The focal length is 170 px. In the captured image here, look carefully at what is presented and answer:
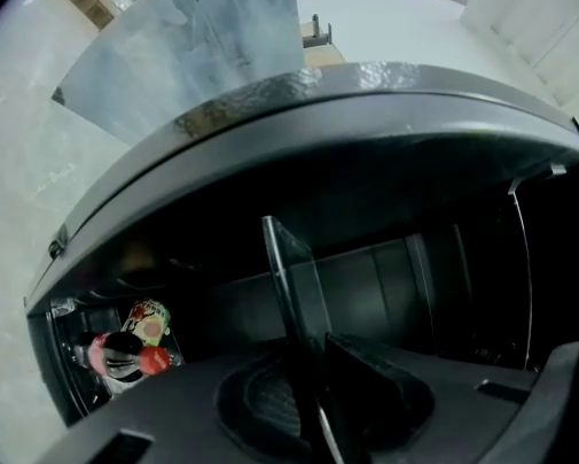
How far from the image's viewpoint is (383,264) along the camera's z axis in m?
0.31

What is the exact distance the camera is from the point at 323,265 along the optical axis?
1.105 feet

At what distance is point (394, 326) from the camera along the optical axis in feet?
0.91

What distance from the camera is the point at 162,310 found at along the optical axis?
0.30 m

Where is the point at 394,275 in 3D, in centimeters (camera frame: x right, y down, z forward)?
(21.1, 8.4, 29.9)

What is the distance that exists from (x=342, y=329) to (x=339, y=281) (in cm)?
9.9

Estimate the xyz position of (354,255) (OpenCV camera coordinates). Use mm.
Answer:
(130, 46, 326)

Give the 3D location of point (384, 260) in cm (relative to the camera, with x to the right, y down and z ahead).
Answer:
(19.0, 5.4, 31.0)

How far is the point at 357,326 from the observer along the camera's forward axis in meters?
0.30

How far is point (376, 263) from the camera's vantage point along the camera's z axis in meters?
0.31

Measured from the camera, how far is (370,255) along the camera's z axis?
31.8 centimetres

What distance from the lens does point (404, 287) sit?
0.29 metres

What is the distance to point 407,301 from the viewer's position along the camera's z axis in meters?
0.28
